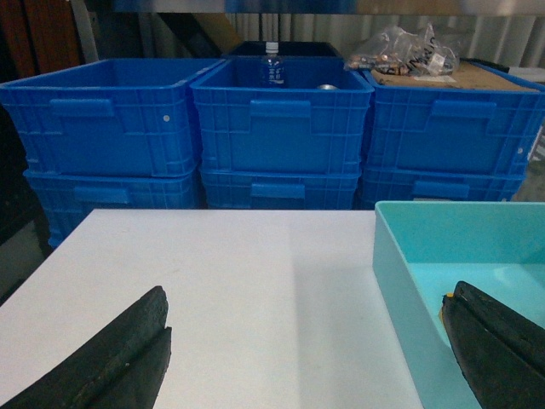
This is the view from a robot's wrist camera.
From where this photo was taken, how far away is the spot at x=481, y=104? 0.590 m
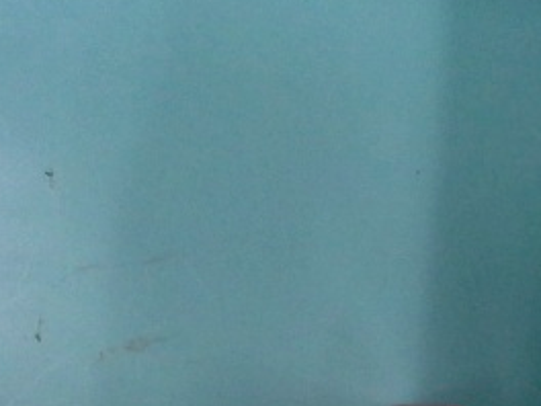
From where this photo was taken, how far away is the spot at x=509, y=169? 0.156 m
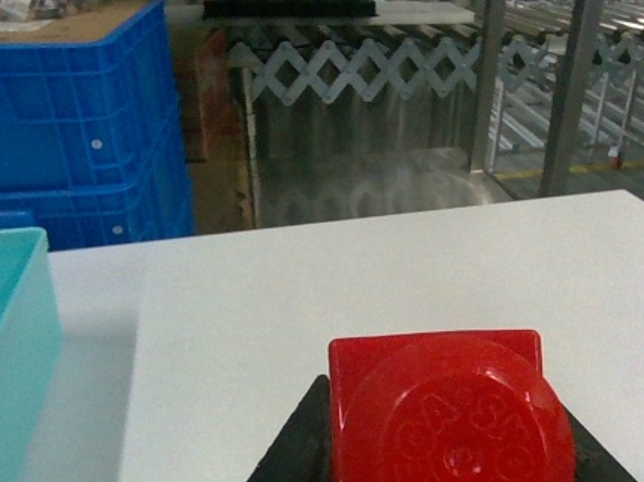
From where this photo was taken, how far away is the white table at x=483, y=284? 0.615 m
